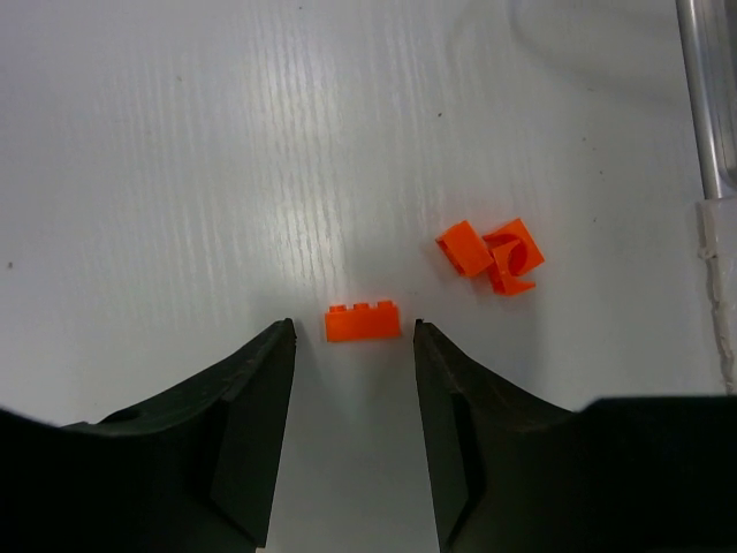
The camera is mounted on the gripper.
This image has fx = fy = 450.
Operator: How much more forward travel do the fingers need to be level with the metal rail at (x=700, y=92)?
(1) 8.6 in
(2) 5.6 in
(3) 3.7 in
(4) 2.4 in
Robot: 4
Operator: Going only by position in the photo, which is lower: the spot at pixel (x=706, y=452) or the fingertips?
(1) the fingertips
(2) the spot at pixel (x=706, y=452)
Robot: 2
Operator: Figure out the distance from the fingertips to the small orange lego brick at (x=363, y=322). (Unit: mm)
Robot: 5 mm
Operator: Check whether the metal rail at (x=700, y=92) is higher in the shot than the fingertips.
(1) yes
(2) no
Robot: 1
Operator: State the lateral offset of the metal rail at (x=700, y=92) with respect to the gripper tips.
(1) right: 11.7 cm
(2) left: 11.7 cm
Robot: 1
